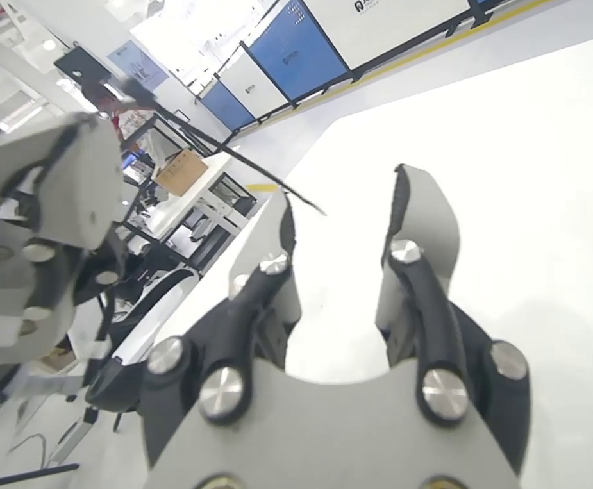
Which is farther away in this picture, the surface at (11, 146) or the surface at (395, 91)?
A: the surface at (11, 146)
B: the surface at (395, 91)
B: the surface at (395, 91)
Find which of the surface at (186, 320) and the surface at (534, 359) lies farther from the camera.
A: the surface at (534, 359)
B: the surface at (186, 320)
B: the surface at (186, 320)
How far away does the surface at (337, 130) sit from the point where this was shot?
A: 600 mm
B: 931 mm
A: 600 mm
